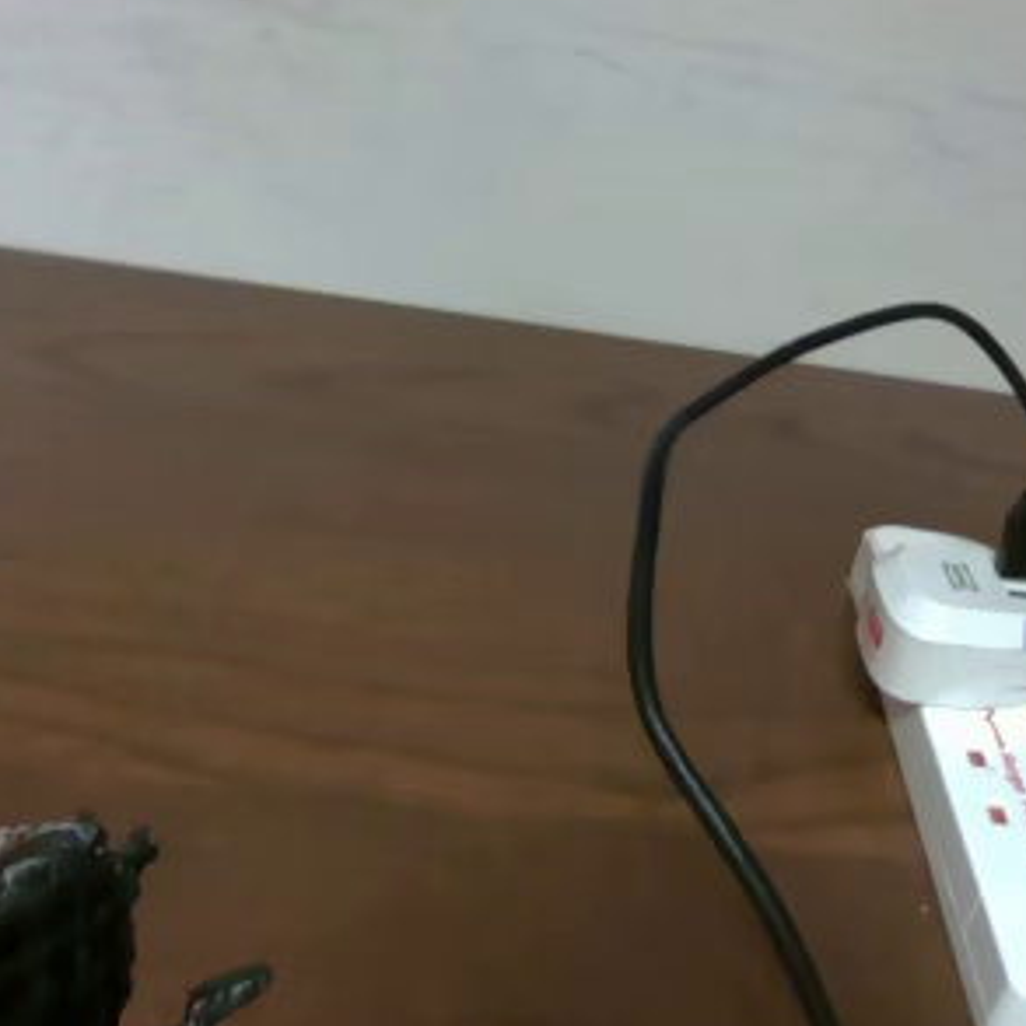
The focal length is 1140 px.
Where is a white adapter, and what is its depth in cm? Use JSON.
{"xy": [978, 639], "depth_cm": 33.7}
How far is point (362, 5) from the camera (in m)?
0.530
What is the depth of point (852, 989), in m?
0.288
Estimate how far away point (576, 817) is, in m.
0.323
